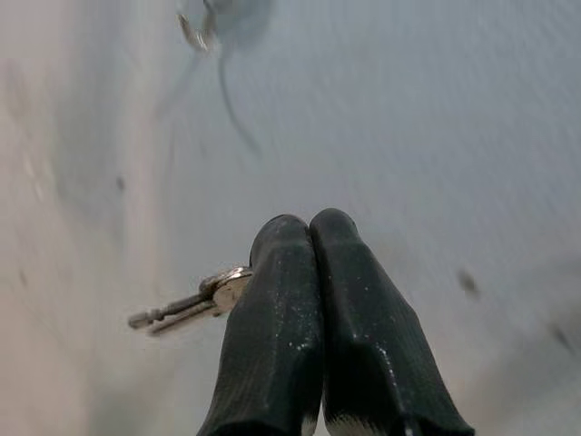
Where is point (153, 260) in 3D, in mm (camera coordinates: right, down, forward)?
(-103, 35, 277)

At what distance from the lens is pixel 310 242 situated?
84mm

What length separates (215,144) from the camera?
21.6 cm

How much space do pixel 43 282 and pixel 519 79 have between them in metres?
0.49

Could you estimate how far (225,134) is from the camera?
210 millimetres

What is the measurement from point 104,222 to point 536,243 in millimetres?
305

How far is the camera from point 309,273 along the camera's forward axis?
0.227 ft

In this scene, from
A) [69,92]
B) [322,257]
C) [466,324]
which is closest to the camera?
[322,257]

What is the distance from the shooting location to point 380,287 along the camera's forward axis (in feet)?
0.22

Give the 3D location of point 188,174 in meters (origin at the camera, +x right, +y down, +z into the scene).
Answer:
(-0.065, -0.025, 0.236)

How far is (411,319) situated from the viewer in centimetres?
6.4

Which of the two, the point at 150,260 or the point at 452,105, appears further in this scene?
the point at 150,260

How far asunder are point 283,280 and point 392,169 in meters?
0.11

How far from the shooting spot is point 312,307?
0.206ft

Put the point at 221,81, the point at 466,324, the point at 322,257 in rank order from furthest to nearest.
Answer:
the point at 221,81, the point at 466,324, the point at 322,257

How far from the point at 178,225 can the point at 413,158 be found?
0.540 feet

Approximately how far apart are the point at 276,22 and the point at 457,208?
0.12m

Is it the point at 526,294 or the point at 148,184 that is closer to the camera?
the point at 526,294

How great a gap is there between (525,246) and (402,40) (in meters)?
0.09

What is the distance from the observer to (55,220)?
1.210 ft

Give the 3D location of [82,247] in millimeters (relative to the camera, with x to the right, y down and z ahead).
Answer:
(-197, 32, 346)

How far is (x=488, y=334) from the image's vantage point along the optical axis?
0.15 metres

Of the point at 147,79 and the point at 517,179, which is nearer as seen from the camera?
the point at 517,179
